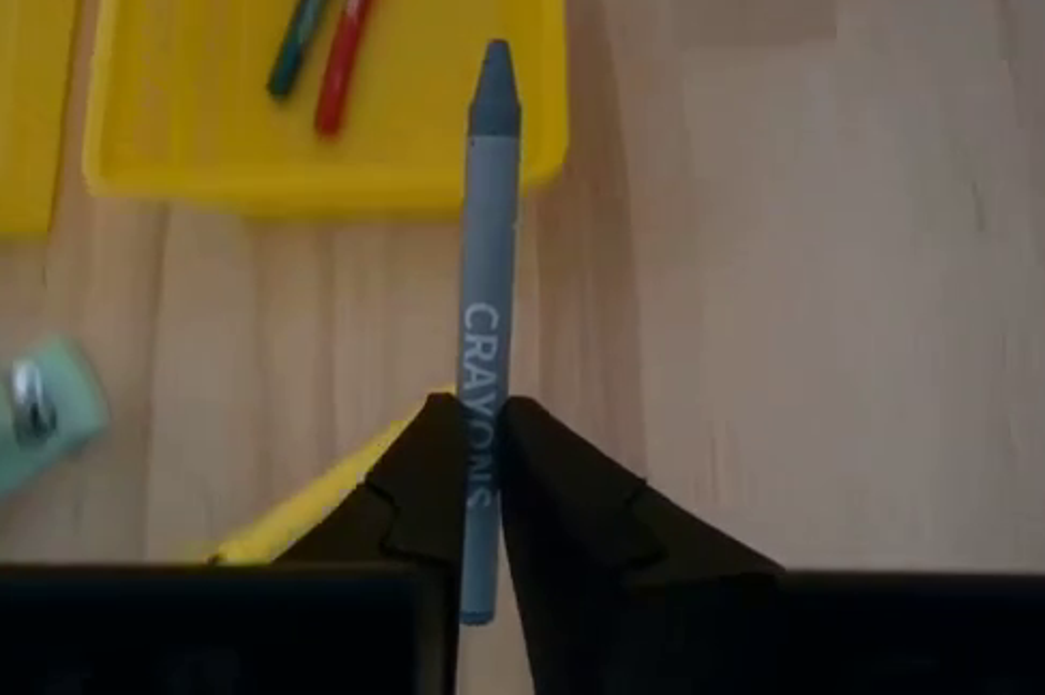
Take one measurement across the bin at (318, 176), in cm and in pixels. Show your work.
True size ≈ 11.5 cm
Opposite edges: (95, 71), (567, 71)
Size in the image = 567 − 95 = 472 px
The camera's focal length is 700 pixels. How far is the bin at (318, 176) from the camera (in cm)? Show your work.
Distance from the camera = focal length × true size ÷ size in the image = 700 × 11.5 ÷ 472 = 17.1 cm
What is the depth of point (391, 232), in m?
0.213
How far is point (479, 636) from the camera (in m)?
0.187
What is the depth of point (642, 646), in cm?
5.3
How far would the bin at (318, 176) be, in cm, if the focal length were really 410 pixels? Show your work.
Distance from the camera = focal length × true size ÷ size in the image = 410 × 11.5 ÷ 472 = 10.0 cm
